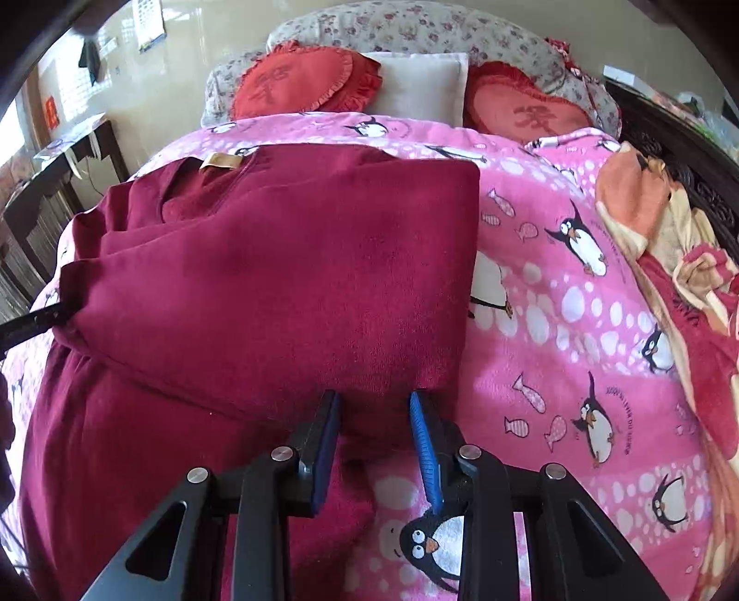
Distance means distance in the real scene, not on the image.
[request] Between the spot at (x=492, y=358) and the spot at (x=258, y=204), how far is it?
[reply] ~152 millimeters
[request] what is distance of the spot at (x=516, y=458) to the camera
[reply] ~113 millimeters
[request] The spot at (x=155, y=245) or the spot at (x=492, y=358), which one's closer?
[reply] the spot at (x=492, y=358)
[request] I want the one farther from the camera, the spot at (x=269, y=380) or the spot at (x=258, y=204).
[reply] the spot at (x=258, y=204)
